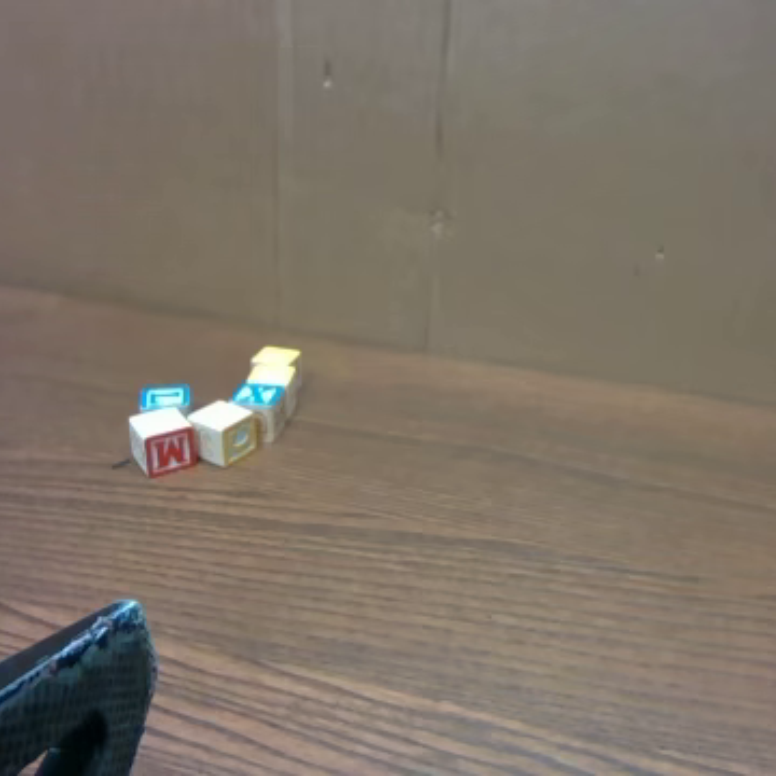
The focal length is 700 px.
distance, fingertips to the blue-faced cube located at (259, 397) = 41.5 cm
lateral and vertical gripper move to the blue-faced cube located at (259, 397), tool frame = 15.7 cm left, 13.6 cm down
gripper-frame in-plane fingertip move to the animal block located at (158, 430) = 20.4 cm left, 13.3 cm down
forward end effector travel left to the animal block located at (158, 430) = 30.6 cm
